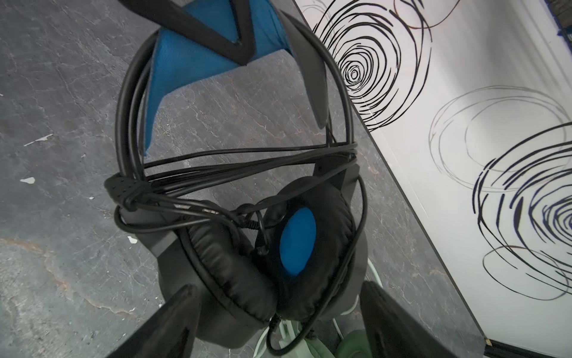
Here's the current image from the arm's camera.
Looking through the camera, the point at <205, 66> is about 13.3 cm away.
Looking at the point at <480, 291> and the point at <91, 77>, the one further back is the point at <480, 291>.
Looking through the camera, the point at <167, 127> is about 29.4 cm away.
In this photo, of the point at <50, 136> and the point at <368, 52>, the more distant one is the point at <368, 52>.
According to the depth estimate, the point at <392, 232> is 45.6 cm from the camera.
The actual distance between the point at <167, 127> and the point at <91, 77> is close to 10.6 cm.
